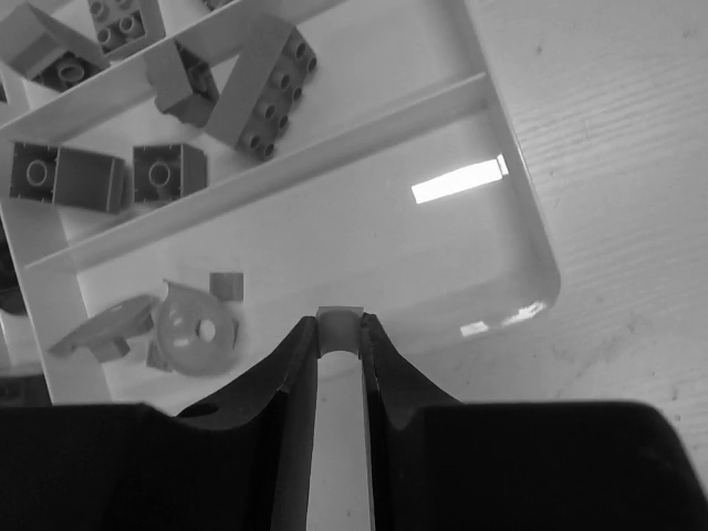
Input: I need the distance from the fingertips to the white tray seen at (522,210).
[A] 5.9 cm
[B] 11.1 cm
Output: [B] 11.1 cm
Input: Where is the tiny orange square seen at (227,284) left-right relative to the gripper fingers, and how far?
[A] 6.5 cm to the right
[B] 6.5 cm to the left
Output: [B] 6.5 cm to the left
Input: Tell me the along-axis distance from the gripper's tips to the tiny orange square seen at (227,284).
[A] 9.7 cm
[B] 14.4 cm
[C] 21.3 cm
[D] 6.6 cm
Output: [D] 6.6 cm
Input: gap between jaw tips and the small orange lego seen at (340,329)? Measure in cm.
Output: 0.3 cm
